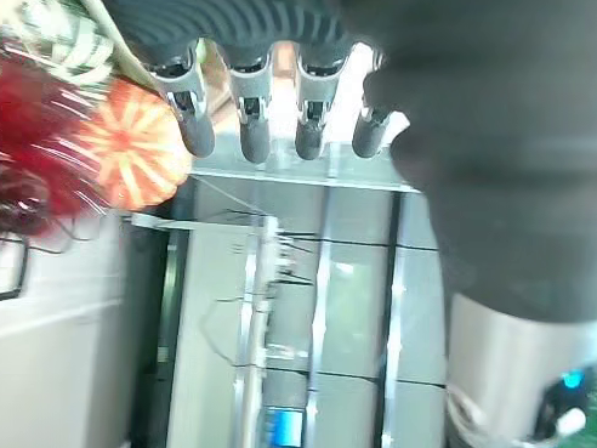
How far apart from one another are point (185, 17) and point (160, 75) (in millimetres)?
45

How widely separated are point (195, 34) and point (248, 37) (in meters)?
0.011

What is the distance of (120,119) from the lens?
57.1 cm

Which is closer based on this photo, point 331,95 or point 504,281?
point 504,281

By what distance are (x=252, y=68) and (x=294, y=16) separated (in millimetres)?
60

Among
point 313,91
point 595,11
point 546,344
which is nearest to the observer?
point 595,11

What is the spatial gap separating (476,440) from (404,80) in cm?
6.7

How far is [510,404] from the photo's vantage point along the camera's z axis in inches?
2.63

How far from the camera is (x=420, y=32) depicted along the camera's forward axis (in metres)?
0.047

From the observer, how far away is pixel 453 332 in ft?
0.224

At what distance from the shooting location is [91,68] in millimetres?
458

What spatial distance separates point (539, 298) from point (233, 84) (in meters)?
0.117

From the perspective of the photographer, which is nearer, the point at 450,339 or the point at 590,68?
the point at 590,68

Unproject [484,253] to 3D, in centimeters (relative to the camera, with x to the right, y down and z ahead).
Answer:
(2.8, 0.5, 5.8)

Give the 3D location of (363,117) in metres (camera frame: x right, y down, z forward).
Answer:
(0.023, -0.038, 0.141)

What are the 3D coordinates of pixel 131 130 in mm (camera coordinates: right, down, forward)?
(-257, -142, 582)

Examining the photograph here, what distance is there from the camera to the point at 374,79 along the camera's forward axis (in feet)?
0.195

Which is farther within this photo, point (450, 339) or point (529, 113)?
point (450, 339)

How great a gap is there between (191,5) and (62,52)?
446 millimetres

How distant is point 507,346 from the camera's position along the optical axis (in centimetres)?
6.2

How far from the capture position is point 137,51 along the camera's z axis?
0.092m

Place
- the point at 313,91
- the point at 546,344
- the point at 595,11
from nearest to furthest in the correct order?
the point at 595,11 → the point at 546,344 → the point at 313,91

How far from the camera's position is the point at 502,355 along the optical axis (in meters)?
0.063
